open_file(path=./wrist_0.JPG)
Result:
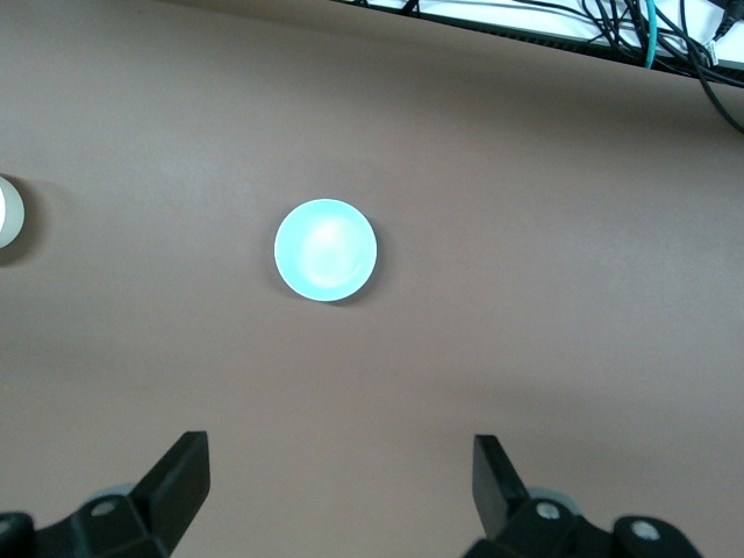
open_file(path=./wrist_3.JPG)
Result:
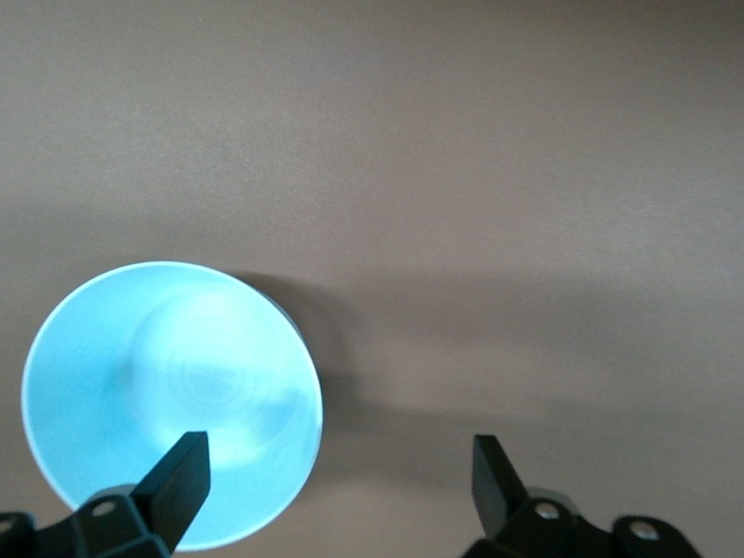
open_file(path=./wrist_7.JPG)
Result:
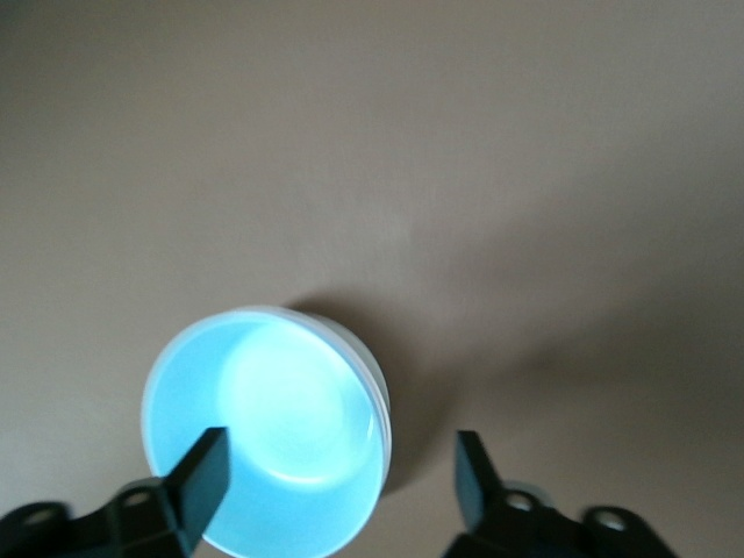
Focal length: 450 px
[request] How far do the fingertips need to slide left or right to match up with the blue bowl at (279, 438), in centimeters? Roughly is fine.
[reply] Left: 4 centimetres
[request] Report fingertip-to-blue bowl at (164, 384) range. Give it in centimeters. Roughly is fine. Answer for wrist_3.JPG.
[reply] 11 centimetres
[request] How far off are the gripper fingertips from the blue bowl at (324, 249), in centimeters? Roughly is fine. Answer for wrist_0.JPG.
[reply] 42 centimetres
